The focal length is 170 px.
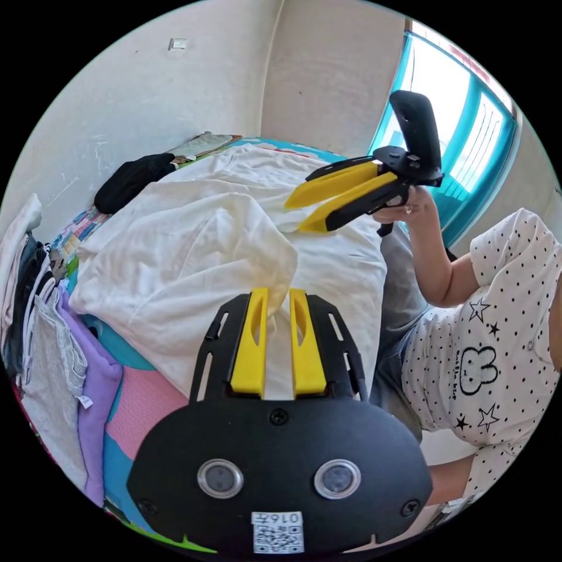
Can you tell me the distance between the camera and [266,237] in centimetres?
21.4

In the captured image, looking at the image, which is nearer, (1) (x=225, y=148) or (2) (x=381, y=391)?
(2) (x=381, y=391)

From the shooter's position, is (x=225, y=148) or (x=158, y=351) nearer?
(x=158, y=351)

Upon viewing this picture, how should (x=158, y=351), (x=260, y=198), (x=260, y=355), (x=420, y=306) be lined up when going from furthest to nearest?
(x=420, y=306)
(x=260, y=198)
(x=158, y=351)
(x=260, y=355)

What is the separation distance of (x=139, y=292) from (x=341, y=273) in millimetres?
301

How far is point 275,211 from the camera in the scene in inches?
11.09

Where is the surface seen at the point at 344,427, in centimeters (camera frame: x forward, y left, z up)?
(4.0, -2.1, -4.7)

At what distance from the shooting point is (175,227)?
217mm

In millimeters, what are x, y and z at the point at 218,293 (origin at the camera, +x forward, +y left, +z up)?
(183, 74, -9)

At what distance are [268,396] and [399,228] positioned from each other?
519 millimetres

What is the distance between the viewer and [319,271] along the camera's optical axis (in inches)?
9.65

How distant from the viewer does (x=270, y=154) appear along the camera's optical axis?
0.48 m

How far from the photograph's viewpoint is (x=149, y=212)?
28.9cm

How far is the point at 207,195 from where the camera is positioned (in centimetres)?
30.6

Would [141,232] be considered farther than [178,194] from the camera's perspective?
No

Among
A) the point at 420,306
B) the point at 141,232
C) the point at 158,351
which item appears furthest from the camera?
the point at 420,306

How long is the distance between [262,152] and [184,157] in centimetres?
34.2

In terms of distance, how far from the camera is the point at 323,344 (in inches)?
3.03

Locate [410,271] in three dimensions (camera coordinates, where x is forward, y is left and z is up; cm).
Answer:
(38.8, -36.9, 3.9)

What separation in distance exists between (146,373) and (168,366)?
49 mm

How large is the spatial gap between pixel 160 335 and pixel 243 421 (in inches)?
6.60

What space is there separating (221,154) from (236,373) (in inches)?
27.35

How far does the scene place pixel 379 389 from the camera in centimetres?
35.7
